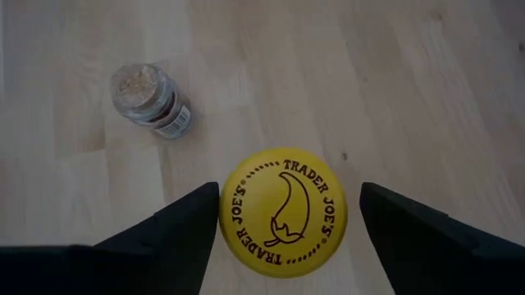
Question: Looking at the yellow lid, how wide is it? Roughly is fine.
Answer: about 4 cm

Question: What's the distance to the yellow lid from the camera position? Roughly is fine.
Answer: about 9 cm

